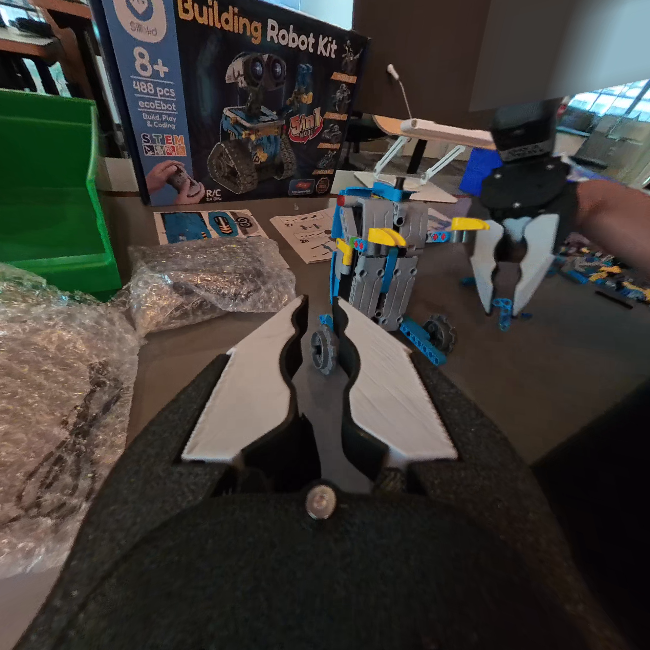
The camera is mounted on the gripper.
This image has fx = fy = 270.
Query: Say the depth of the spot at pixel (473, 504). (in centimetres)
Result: Estimated at 5.5 cm.
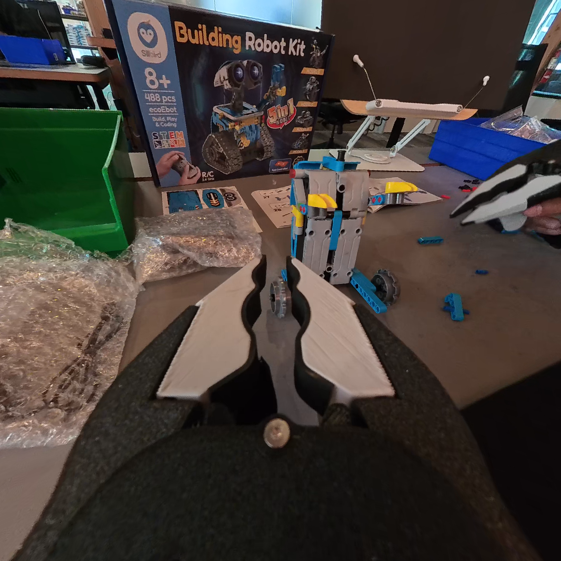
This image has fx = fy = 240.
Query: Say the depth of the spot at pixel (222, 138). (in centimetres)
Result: Estimated at 41.7 cm.
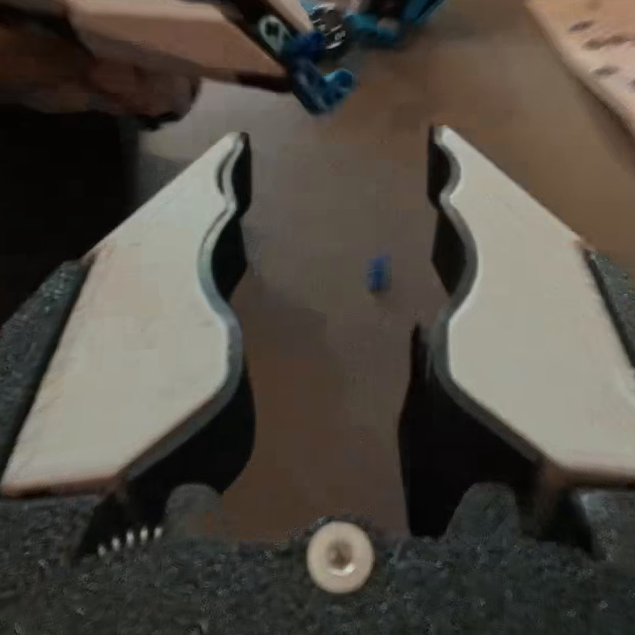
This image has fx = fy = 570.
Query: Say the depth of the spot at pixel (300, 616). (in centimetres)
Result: Estimated at 5.5 cm.
